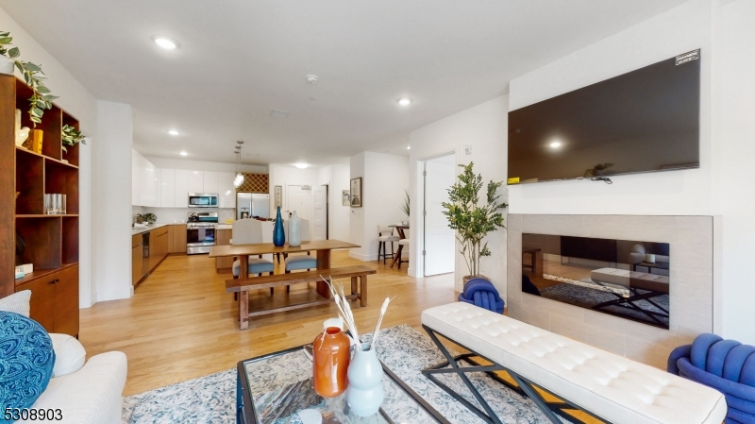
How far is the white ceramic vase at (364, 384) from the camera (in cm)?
108.3
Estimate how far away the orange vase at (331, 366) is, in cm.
115.3
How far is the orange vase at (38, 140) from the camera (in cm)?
193.4
